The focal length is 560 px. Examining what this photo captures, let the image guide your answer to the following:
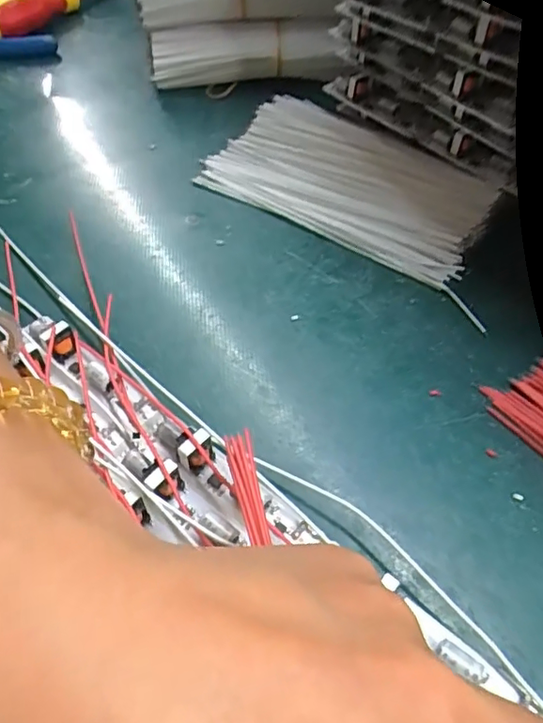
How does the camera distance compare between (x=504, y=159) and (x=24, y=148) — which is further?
(x=24, y=148)

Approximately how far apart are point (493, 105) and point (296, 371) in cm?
15.3

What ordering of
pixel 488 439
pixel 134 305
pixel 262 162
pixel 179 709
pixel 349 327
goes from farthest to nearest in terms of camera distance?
pixel 262 162, pixel 134 305, pixel 349 327, pixel 488 439, pixel 179 709

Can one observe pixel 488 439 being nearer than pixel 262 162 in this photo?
Yes

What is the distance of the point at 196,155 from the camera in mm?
299

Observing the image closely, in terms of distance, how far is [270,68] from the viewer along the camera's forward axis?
32.8cm

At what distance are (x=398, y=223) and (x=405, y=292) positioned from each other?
3.7 centimetres

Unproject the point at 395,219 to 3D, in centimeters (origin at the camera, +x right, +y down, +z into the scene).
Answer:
(5.8, -6.7, 26.2)

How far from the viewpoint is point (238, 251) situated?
258mm

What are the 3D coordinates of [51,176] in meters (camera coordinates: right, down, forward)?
(-0.116, -0.097, 0.294)

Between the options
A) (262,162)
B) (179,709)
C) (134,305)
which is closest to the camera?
(179,709)

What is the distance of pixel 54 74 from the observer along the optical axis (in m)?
0.355

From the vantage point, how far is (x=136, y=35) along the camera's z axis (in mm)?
365

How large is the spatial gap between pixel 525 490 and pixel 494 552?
0.026m

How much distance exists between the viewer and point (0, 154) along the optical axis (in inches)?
12.11

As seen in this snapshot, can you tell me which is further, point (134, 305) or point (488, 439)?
point (134, 305)

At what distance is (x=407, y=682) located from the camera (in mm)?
91

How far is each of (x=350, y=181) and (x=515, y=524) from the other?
177mm

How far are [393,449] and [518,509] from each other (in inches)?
1.76

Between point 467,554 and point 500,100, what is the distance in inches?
7.63

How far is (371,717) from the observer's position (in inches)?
3.36

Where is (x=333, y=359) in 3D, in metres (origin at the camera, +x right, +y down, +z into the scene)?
(0.025, -0.001, 0.223)

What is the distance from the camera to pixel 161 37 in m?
0.321
